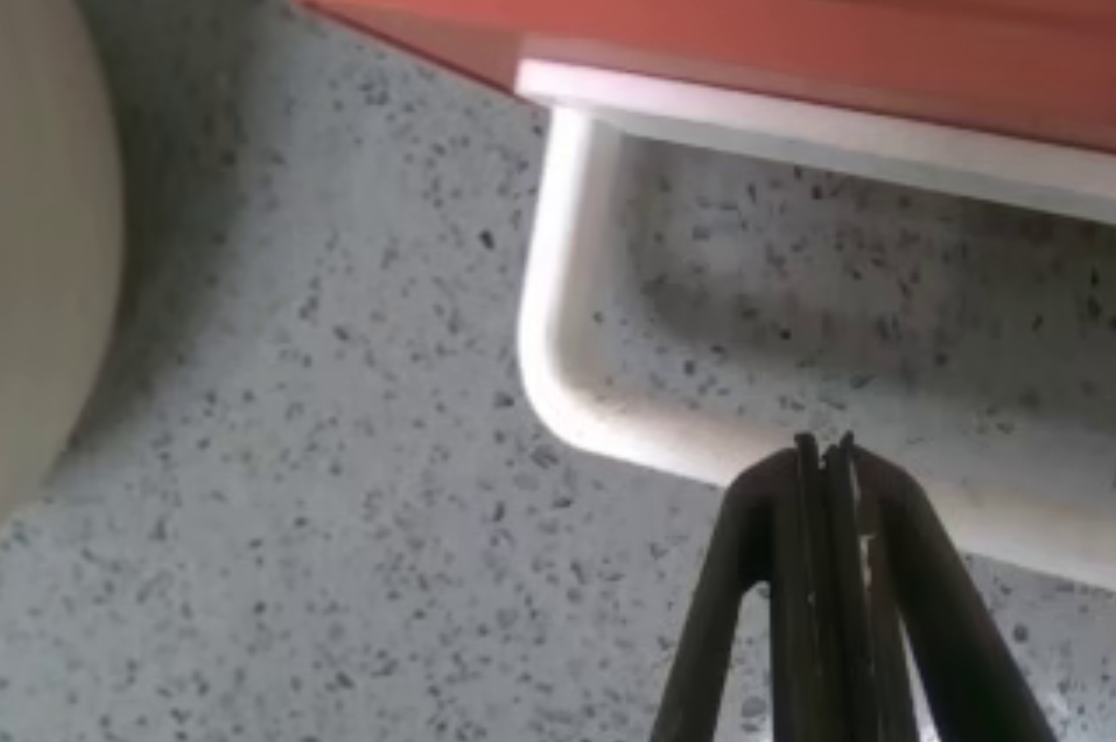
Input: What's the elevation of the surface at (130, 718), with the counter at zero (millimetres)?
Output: 0 mm
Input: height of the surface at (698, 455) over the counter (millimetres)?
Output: 44 mm
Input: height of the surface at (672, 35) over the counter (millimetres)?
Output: 79 mm
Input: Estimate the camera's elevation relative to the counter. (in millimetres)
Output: 204 mm
